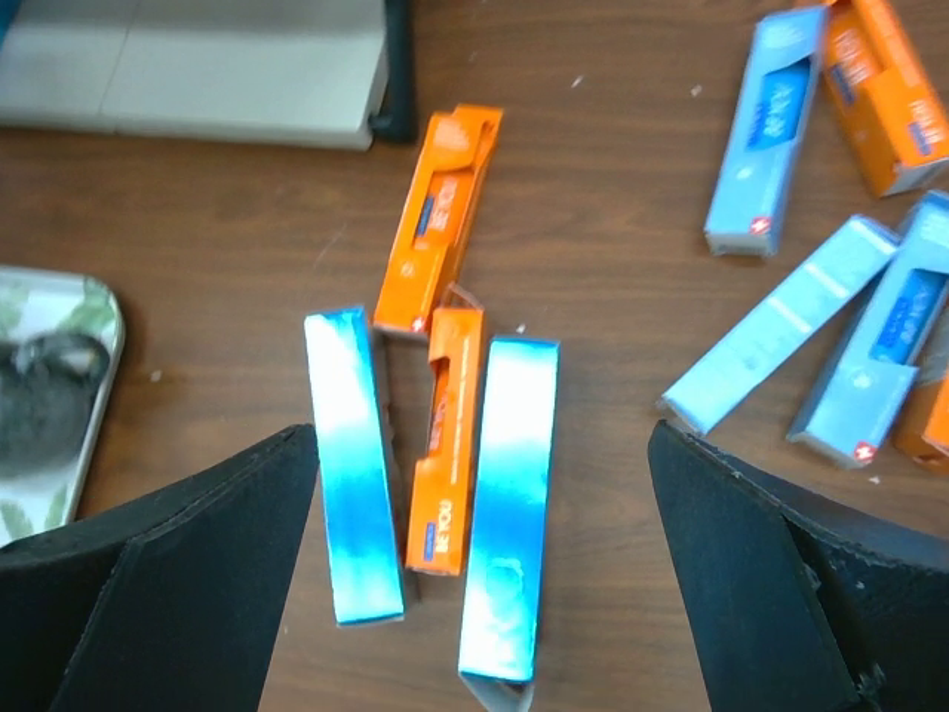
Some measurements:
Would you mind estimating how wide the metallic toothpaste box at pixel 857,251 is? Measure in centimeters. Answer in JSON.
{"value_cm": 3.2}
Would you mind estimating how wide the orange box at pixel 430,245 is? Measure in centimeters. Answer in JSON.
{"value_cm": 4.8}
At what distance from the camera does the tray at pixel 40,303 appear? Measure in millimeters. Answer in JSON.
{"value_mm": 460}
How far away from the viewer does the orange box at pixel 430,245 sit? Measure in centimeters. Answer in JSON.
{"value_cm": 39.0}
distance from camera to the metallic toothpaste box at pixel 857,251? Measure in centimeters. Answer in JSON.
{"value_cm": 33.5}
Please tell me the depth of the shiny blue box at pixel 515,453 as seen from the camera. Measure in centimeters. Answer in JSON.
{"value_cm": 32.9}
